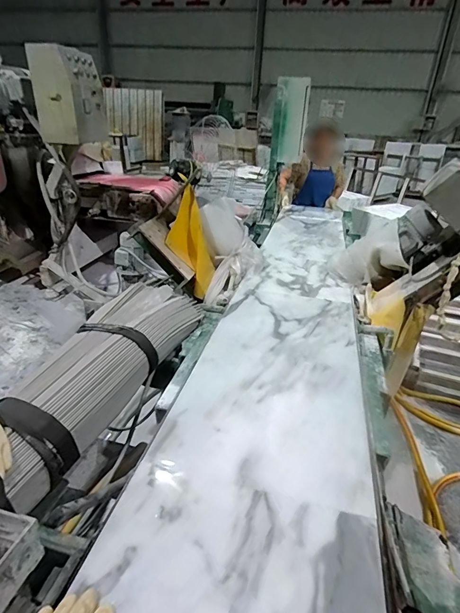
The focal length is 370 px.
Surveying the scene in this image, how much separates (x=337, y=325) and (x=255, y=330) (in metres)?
0.295

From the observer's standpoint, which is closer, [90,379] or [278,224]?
[90,379]

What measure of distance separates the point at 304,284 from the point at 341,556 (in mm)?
1118

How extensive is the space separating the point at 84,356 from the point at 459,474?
167.5cm

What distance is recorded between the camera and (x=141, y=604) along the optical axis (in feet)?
1.757

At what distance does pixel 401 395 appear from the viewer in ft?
6.732

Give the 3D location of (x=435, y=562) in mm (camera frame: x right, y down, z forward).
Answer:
(557, 693, 1012)

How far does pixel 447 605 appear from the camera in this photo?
0.911 m

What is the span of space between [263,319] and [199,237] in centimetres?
51.7

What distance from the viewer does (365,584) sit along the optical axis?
0.573 metres

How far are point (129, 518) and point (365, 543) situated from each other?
15.78 inches

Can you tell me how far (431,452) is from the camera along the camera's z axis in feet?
5.815

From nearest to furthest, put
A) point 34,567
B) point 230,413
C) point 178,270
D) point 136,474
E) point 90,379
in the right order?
point 34,567
point 136,474
point 230,413
point 90,379
point 178,270

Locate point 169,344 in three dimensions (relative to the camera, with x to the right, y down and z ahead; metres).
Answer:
(-0.207, 0.129, 1.280)

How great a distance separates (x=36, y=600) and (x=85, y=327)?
0.801m

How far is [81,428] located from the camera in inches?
38.26

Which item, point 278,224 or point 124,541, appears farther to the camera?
point 278,224

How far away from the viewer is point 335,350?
3.736 feet

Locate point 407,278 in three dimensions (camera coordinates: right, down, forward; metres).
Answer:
(0.686, -0.107, 1.442)

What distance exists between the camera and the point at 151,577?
0.570 metres

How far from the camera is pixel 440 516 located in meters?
1.489

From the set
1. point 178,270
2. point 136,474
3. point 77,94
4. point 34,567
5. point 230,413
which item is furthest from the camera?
point 77,94

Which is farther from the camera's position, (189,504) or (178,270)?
(178,270)
